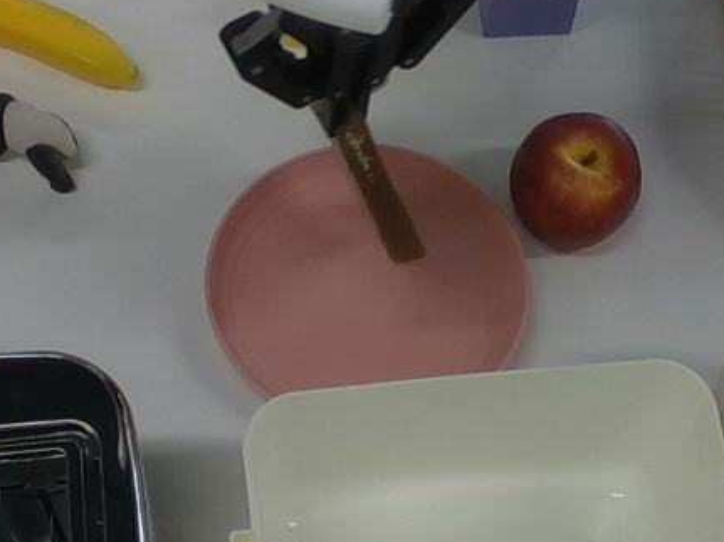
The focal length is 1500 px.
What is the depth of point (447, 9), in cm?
71.9
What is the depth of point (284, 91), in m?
0.720
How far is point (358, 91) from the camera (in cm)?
75.6
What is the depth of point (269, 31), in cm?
68.5
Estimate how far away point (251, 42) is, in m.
0.686
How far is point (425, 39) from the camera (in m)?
0.735
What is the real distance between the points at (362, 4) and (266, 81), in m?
0.146
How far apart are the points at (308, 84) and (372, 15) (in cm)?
16.0
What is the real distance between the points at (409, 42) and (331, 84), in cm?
4.4
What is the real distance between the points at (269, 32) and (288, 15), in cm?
1.5
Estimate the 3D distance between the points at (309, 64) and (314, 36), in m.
0.044
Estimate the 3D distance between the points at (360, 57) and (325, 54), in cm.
3.2
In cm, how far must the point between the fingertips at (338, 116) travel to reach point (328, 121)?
1.5
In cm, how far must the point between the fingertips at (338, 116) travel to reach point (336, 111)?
2.7
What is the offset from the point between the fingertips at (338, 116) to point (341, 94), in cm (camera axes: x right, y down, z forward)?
0.2, -0.4, -4.1
